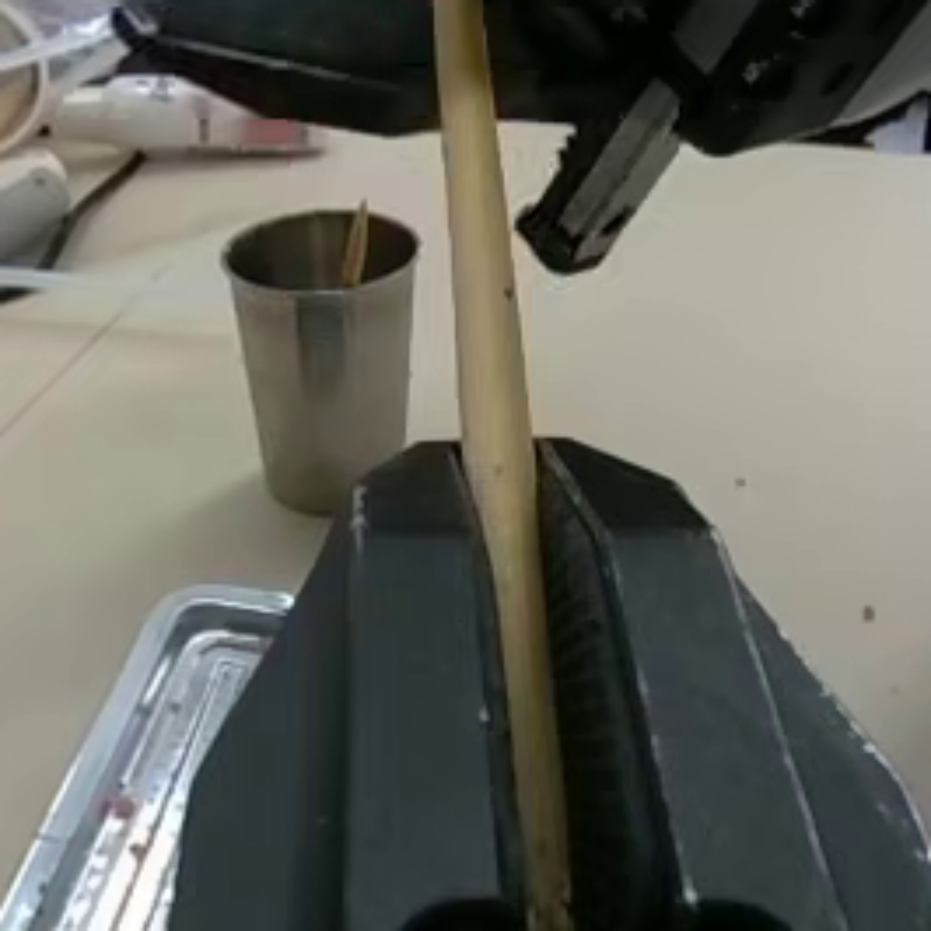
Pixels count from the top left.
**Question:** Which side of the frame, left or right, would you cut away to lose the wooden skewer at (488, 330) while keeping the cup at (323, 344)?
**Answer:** Right

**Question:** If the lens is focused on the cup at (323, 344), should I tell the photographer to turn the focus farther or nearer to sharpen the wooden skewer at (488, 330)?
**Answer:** Nearer

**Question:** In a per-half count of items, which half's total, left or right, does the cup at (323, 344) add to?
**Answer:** Left

